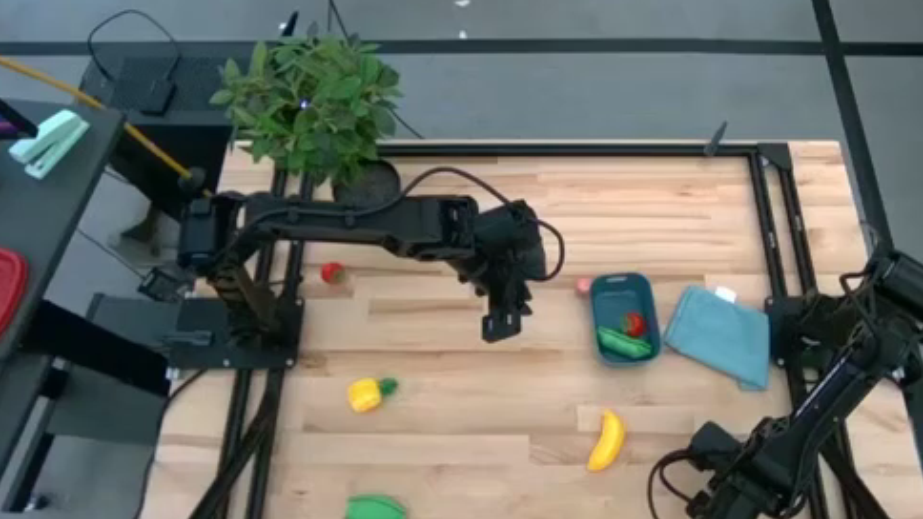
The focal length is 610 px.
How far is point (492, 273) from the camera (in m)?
0.820
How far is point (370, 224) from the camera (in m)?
0.703
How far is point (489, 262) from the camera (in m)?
0.808
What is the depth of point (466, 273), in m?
0.811
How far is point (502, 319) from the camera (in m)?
0.810
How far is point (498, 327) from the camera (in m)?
0.807
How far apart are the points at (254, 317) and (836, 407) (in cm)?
77.1
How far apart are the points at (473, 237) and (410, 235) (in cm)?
8.0
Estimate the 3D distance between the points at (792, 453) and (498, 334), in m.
0.377
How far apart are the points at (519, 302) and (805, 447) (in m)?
0.394
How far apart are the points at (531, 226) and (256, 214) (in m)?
0.319
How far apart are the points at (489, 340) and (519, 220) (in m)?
0.180
